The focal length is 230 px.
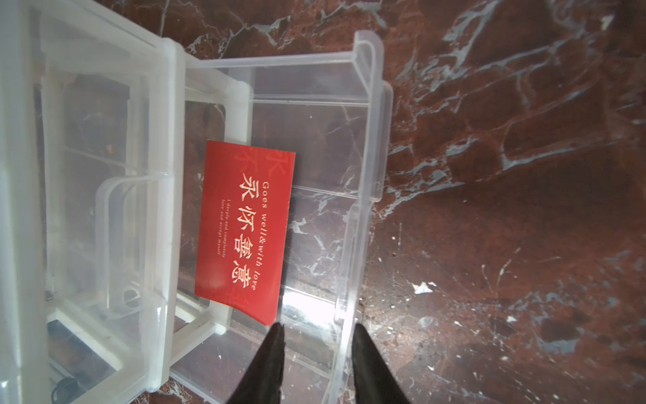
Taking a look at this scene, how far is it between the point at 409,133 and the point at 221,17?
0.20 meters

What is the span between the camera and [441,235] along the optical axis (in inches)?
6.07

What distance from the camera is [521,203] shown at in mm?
136

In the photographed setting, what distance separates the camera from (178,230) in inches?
6.28

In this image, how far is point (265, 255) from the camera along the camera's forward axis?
197 mm

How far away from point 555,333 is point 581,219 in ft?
0.21

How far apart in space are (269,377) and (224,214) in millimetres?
163

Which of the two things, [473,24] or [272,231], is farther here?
[272,231]

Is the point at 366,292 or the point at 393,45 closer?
the point at 393,45

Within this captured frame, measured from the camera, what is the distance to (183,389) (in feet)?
0.92

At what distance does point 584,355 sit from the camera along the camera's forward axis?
0.13 meters

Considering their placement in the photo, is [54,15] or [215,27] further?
[215,27]

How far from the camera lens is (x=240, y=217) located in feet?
0.68

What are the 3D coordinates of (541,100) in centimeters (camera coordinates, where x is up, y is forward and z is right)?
(5.4, 12.8, 12.8)

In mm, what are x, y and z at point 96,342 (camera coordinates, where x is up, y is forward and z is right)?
(-111, 194, -187)

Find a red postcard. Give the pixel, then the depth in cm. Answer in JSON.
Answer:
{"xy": [245, 231], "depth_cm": 20.5}

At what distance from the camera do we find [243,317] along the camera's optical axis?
0.758 feet

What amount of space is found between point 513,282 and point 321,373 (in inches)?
6.38
